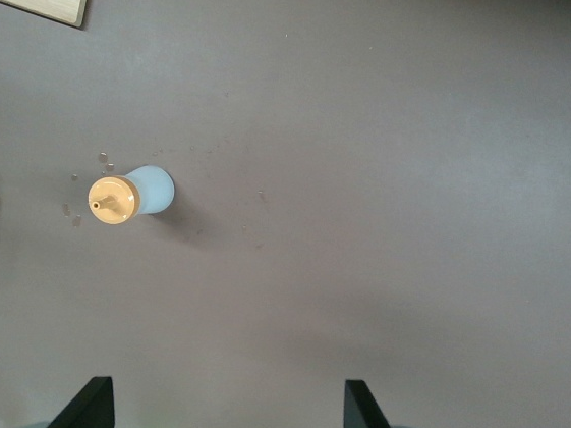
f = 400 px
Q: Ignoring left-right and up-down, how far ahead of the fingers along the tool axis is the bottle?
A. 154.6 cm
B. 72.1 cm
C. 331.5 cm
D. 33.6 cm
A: D. 33.6 cm
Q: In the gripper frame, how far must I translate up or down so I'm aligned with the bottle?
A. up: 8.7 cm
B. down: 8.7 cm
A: A. up: 8.7 cm
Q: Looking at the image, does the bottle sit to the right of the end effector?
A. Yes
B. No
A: B. No
